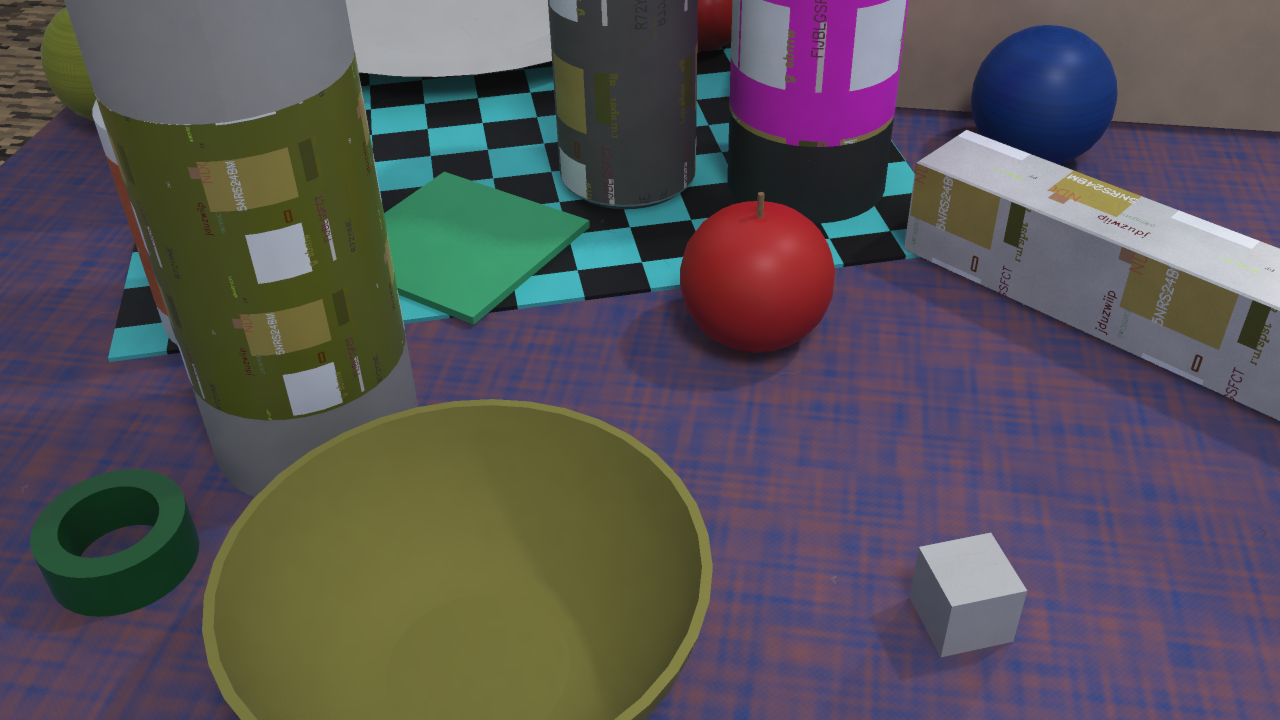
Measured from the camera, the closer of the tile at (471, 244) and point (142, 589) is point (142, 589).
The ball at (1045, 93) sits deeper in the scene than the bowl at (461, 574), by 6.2 in.
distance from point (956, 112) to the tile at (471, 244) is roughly 10.8 in
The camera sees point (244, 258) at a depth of 14.4 in.
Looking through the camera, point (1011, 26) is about 24.0 in away.
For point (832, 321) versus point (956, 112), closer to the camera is point (832, 321).
